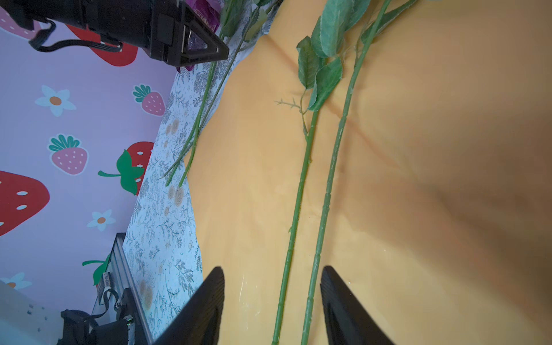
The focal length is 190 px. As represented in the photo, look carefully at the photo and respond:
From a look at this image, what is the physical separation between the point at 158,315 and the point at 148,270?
99 mm

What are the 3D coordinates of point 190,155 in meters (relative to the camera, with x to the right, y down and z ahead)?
(-0.168, -0.025, 0.399)

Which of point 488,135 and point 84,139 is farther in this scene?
point 84,139

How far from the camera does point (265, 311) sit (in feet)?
0.69

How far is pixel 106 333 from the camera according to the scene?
14.23 inches

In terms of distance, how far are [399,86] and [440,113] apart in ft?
0.13

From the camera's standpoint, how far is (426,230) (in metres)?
0.14

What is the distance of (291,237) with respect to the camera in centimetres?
20.2

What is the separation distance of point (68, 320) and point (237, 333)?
1.162 ft

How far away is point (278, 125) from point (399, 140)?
0.452 feet

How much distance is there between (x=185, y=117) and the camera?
455mm

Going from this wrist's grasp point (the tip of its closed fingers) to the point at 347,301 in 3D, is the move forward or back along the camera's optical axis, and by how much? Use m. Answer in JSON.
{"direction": "back", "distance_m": 0.024}

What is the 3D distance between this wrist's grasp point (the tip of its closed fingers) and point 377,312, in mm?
107

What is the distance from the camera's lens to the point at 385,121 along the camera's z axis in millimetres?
167

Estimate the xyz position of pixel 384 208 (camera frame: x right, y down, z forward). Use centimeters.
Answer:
(9.0, 3.0, 15.5)

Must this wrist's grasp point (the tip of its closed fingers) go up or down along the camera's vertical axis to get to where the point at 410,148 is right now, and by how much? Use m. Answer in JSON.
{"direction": "up", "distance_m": 0.065}

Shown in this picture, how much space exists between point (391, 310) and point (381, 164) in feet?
0.34

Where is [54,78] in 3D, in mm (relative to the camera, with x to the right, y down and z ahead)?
(-507, -194, 449)

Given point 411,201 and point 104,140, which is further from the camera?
point 104,140

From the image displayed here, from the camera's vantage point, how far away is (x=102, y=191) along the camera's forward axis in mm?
562

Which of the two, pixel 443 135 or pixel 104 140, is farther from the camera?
pixel 104 140

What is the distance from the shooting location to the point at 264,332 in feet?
0.67

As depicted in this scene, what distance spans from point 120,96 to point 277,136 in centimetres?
53.6

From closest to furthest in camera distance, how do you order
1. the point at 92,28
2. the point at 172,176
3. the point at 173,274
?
the point at 92,28
the point at 173,274
the point at 172,176

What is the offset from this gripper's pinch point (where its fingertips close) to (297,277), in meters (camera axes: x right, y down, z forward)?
(0.025, 0.051, 0.099)

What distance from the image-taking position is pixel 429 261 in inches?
5.20

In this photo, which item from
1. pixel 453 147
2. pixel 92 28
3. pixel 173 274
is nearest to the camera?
pixel 453 147
